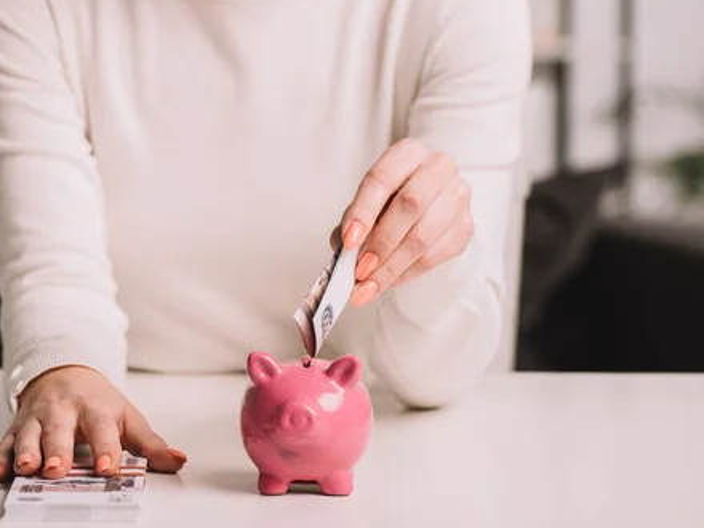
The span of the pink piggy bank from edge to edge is 6.6 cm.
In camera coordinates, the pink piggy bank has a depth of 96.2 cm.
